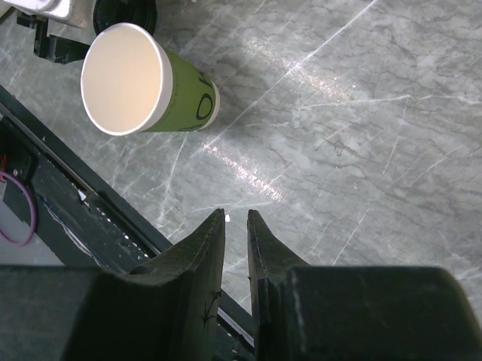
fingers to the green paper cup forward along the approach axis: 14.7 cm
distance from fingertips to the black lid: 30.3 cm
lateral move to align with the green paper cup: left by 9.1 cm
